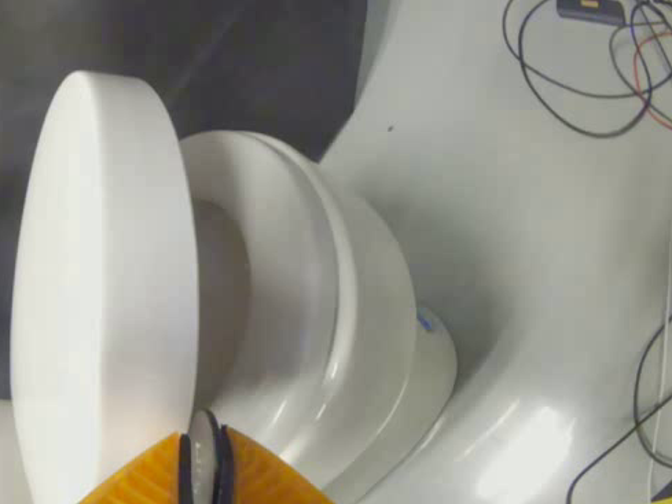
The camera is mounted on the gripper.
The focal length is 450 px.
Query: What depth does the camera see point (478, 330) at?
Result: 592 millimeters
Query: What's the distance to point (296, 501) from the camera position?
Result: 95 millimeters
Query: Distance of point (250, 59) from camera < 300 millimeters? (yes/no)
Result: No
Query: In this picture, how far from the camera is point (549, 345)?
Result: 522 millimeters
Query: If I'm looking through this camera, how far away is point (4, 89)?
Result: 434 millimeters
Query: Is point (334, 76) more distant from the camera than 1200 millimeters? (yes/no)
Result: No
